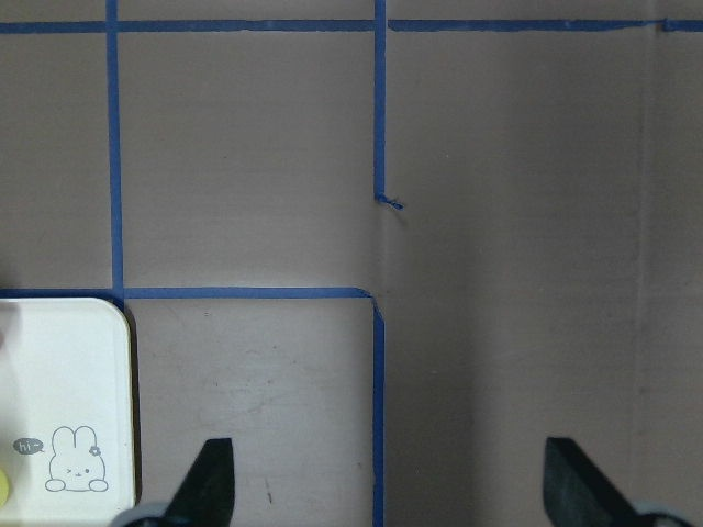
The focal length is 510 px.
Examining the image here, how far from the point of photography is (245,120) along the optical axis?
18.00 inches

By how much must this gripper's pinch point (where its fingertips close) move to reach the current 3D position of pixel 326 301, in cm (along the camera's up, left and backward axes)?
(2.3, 3.9, -30.6)

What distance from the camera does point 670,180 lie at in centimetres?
46.2

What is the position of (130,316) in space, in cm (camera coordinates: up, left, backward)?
(-5.0, 20.8, -46.7)

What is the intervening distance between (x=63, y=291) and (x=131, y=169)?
12.9 cm

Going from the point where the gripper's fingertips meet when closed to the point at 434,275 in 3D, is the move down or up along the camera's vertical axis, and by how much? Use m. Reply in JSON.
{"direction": "up", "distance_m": 0.047}

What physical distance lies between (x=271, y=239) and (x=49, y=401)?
25.6 cm

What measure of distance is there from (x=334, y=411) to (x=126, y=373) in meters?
0.194

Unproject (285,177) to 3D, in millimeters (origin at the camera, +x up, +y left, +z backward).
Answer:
(78, 64, -460)

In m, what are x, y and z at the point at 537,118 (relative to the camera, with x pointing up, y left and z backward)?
(0.131, -0.164, -0.458)

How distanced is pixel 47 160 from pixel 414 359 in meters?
0.380

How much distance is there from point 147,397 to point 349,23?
38.8 centimetres

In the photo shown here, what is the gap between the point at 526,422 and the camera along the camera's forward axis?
1.555 ft

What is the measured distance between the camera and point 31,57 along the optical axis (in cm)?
45.4

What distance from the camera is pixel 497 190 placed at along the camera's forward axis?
0.461 m

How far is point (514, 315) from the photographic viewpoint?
0.468 m

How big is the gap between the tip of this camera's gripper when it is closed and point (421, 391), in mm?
321

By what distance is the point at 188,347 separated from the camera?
469 millimetres

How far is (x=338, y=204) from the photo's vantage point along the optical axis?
46.2cm

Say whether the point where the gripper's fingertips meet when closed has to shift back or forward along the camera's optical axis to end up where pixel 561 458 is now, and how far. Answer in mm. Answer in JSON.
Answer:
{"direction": "back", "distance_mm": 25}

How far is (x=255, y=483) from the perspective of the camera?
1.562ft

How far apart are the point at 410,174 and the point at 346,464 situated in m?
0.277
